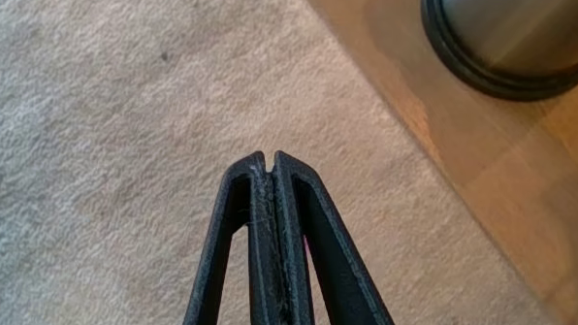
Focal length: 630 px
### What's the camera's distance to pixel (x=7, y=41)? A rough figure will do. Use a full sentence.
The camera sees pixel (x=7, y=41) at a depth of 29 in.

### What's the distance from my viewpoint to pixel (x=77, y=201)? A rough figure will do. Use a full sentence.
The depth of pixel (x=77, y=201) is 27 in.

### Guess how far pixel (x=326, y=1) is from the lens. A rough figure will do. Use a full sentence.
The depth of pixel (x=326, y=1) is 32 in.

